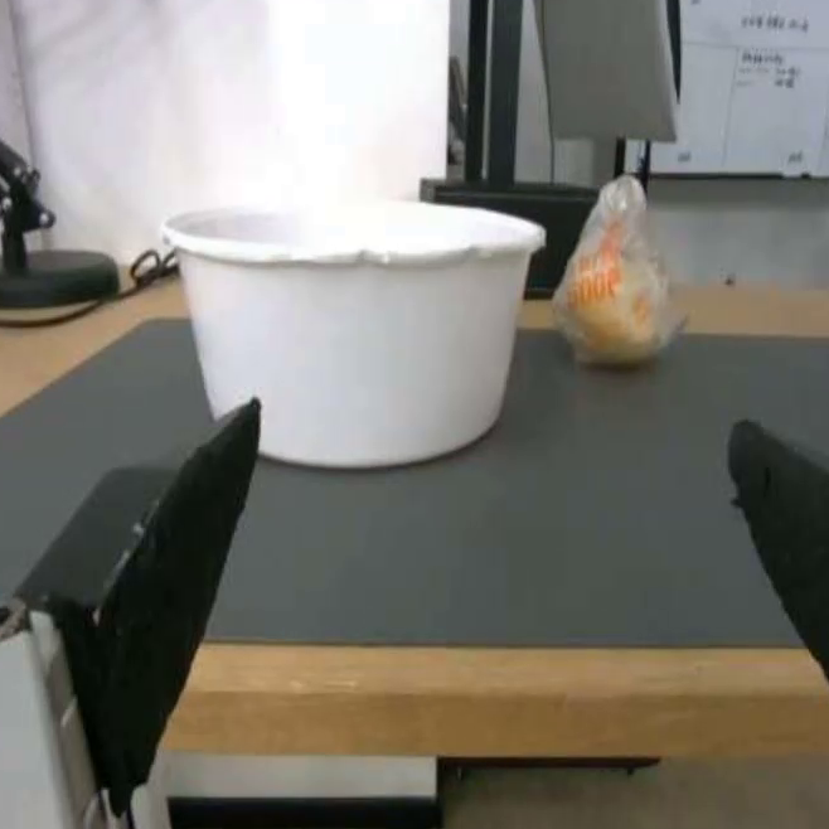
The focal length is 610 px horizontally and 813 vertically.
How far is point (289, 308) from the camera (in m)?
0.303
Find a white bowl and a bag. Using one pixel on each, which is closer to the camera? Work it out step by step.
White bowl: at (364, 319), depth ~ 30.5 cm
Bag: at (616, 315), depth ~ 46.8 cm
Comparison: 30.5 < 46.8
Closer to the camera: white bowl
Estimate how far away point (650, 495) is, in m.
0.333
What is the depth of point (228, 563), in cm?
26.7
